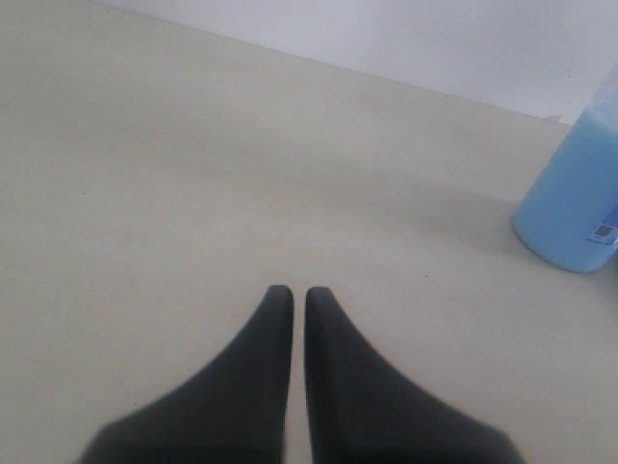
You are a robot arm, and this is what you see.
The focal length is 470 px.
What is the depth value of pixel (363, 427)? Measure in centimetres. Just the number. 5.8
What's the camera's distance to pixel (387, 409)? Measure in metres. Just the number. 0.064
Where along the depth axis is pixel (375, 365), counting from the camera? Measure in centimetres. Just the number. 8.0
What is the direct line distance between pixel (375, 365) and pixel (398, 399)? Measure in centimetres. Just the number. 1.3
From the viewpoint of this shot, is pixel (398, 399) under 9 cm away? yes
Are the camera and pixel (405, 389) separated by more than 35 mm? yes
